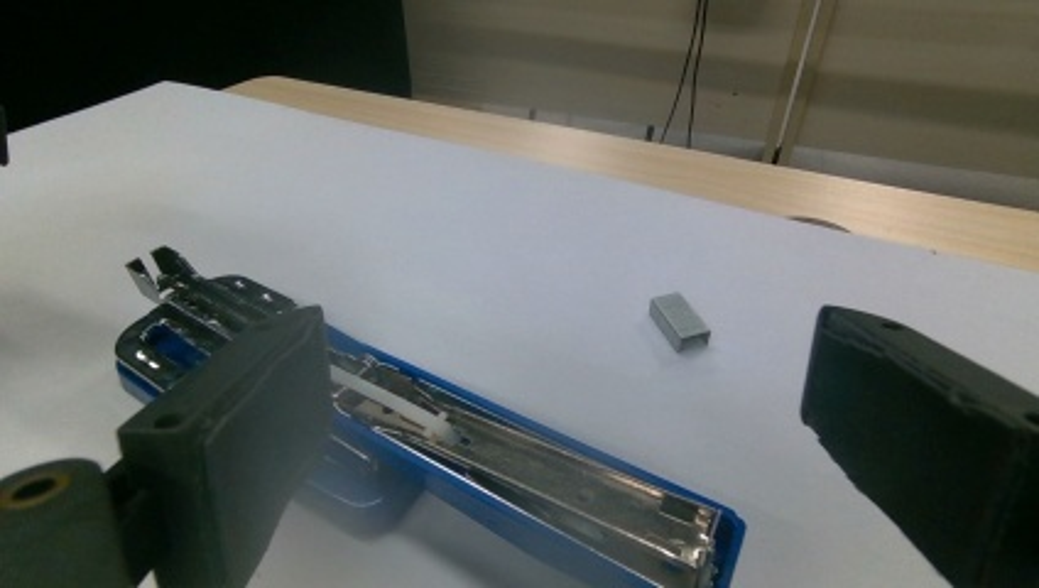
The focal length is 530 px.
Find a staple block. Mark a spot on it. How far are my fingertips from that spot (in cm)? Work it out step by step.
Where the fingertips would meet: at (560, 324), depth: about 11.2 cm
Staple block: at (680, 322), depth: about 19.9 cm
Forward = object depth - fingertip depth = 19.9 - 11.2 = 8.7 cm
Right of the fingertips: about 5.1 cm
Down from the fingertips: about 0.4 cm
Total distance = sqrt(forward^2 + right^2 + down^2) = sqrt(8.7^2 + 5.1^2 + 0.4^2) = 10.1 cm
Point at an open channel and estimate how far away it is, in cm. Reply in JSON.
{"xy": [540, 471], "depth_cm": 12.2}
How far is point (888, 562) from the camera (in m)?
0.14
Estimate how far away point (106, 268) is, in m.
0.26
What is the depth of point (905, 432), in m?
0.07
